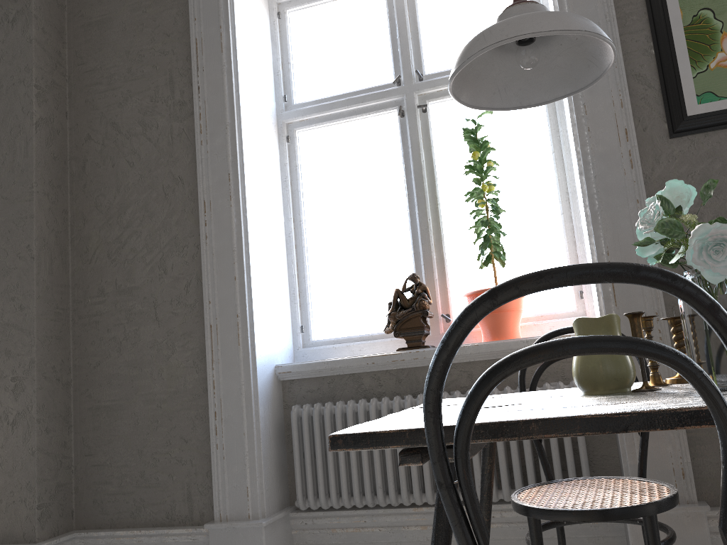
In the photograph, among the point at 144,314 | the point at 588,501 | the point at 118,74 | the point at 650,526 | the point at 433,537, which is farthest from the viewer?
the point at 118,74

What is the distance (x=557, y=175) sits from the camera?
8.89 feet

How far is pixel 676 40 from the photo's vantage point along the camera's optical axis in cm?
225

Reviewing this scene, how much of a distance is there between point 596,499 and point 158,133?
233 cm

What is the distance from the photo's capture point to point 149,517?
2.60 meters

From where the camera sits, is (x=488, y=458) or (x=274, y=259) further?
(x=274, y=259)

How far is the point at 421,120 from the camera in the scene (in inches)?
115

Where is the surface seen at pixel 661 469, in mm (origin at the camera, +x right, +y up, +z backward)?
(892, -649, -2073)

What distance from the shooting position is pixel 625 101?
225 cm

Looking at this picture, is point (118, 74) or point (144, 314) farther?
point (118, 74)

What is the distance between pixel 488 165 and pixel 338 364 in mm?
1043

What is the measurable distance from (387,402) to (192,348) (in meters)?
0.86

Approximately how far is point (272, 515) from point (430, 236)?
4.38 ft

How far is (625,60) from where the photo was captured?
230cm

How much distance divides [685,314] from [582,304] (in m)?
1.50

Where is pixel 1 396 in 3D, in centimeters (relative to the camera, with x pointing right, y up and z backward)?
(-164, -52, -264)

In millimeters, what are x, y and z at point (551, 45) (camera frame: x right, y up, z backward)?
(384, 541, -1495)

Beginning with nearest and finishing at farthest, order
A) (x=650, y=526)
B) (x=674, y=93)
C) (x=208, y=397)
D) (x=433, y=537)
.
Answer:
(x=433, y=537) < (x=650, y=526) < (x=674, y=93) < (x=208, y=397)

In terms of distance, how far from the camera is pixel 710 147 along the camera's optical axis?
2185 millimetres

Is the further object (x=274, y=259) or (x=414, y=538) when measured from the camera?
(x=274, y=259)

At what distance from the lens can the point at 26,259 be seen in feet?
8.86

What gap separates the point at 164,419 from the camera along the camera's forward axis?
8.67ft

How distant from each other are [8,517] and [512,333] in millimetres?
2175
